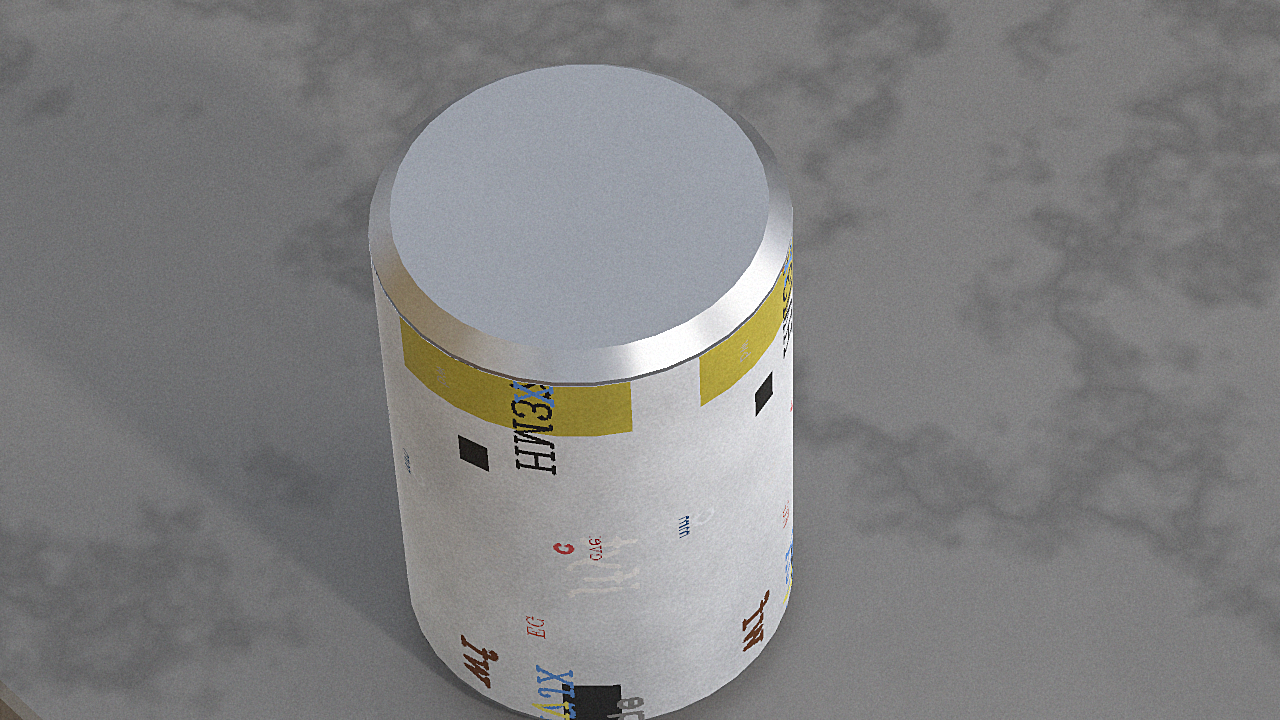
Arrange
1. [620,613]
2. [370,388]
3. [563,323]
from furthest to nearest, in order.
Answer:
[370,388]
[620,613]
[563,323]

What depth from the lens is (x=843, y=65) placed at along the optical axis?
0.93 metres

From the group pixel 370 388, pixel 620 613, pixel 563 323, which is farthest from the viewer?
pixel 370 388

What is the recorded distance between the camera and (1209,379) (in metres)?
0.87

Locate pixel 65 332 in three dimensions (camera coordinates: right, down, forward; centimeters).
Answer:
(-11.7, -0.6, 89.0)

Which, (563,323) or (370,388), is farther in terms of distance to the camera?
(370,388)

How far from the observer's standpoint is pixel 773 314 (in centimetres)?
75.9

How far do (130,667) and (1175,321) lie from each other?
0.22 metres

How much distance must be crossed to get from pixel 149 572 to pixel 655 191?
0.15 m

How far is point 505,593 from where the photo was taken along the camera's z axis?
0.79m

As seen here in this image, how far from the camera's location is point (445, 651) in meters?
0.82

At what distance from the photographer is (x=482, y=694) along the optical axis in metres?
0.82

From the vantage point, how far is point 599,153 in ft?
2.52

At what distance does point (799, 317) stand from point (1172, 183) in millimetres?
85

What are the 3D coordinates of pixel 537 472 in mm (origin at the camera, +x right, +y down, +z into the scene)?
(-18, 20, 761)

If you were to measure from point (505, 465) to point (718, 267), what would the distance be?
2.03 inches

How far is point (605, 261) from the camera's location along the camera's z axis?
0.75m

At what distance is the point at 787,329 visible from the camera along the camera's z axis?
77.3 cm

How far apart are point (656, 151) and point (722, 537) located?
0.237 feet

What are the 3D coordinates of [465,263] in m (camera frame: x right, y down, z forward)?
(-0.030, -0.017, 0.753)

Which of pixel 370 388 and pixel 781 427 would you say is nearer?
pixel 781 427

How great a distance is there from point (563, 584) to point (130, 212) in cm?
17.0
